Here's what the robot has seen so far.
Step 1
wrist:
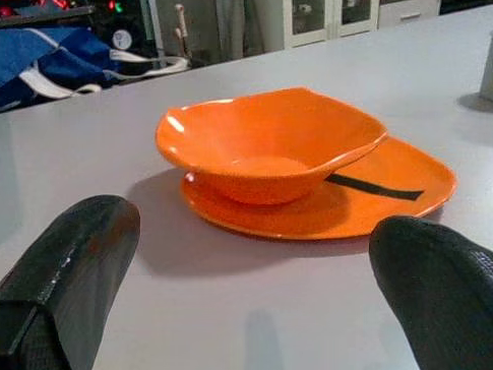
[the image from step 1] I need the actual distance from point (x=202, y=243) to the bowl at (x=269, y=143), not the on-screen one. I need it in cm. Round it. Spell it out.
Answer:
fourteen centimetres
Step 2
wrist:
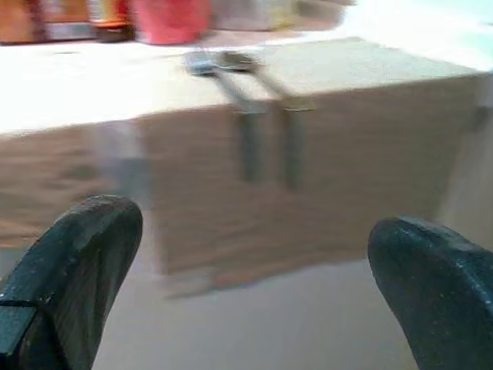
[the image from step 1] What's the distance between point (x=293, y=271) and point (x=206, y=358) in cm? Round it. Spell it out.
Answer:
nine centimetres
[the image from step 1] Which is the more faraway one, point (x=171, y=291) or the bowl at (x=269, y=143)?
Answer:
the bowl at (x=269, y=143)
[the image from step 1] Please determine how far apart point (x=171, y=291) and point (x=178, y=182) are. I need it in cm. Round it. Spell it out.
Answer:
fifteen centimetres
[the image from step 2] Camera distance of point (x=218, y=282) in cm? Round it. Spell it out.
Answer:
forty-five centimetres
